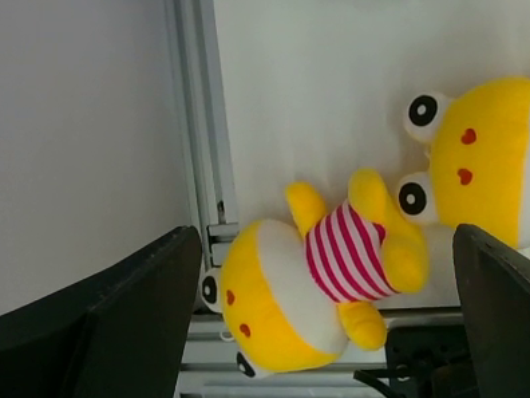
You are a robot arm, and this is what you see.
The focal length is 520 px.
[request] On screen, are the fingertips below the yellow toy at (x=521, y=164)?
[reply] yes
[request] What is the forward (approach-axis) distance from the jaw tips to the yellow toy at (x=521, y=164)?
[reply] 14.0 cm
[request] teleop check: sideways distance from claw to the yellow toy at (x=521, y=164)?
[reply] right by 12.6 cm
